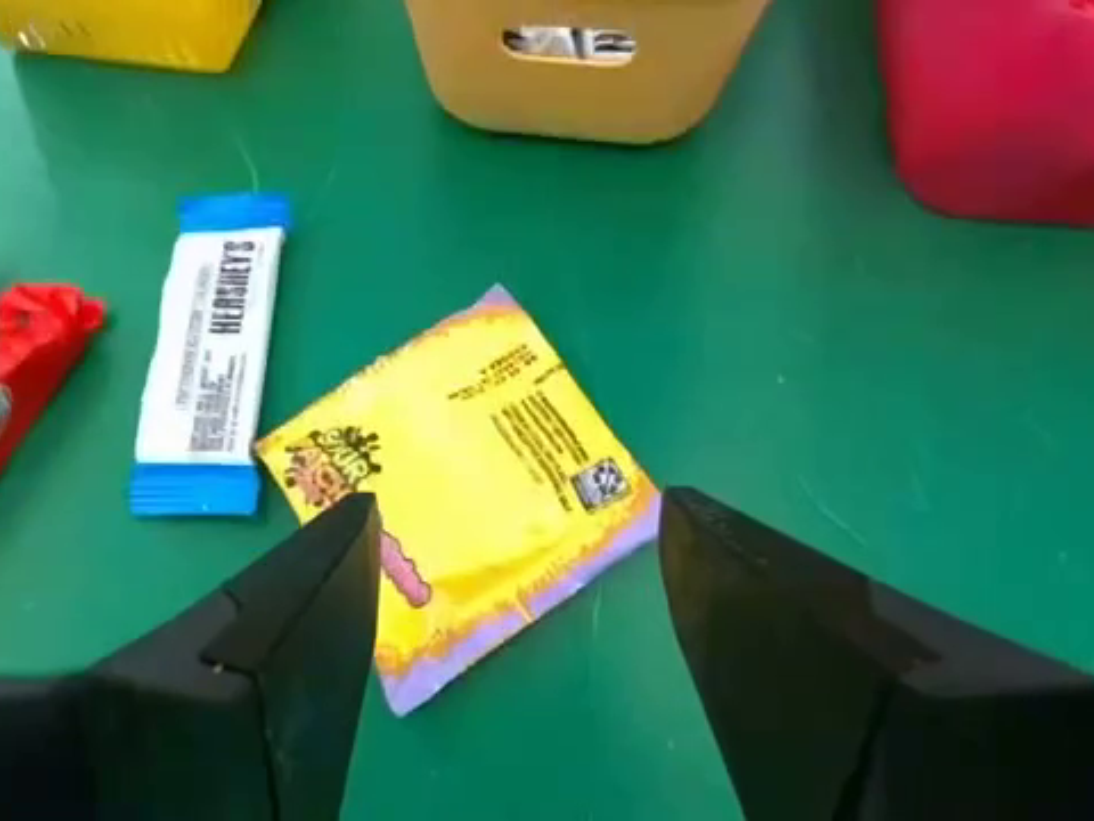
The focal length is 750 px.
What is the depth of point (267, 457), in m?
0.180
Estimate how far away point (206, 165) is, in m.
0.235
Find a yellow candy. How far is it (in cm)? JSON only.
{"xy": [459, 493], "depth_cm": 17.3}
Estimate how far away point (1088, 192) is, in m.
0.188
